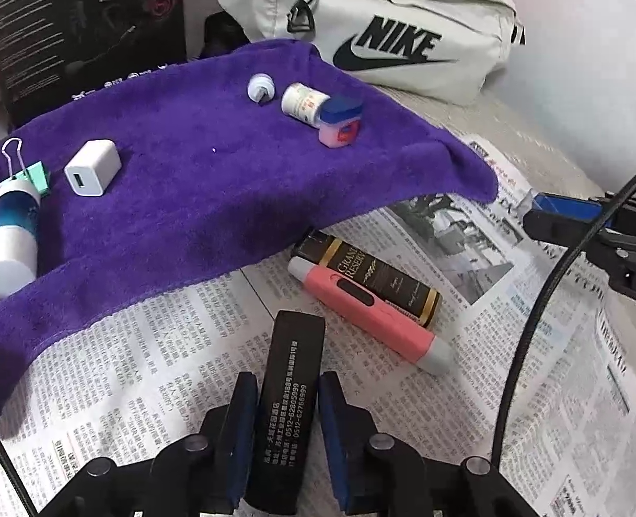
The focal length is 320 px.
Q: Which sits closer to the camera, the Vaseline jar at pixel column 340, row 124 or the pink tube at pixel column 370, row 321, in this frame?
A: The pink tube.
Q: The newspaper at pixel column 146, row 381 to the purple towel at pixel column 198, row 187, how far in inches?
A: 4.6 inches.
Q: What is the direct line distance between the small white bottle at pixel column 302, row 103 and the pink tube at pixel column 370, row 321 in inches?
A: 6.8 inches.
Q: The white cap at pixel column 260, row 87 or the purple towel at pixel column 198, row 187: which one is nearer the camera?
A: The purple towel.
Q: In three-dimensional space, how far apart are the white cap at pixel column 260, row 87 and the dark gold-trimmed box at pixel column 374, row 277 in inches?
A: 7.8 inches.
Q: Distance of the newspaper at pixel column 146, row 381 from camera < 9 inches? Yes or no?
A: Yes.
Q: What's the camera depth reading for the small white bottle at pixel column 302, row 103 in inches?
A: 8.8 inches.
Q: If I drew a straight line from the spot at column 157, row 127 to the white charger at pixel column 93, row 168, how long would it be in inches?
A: 3.4 inches.
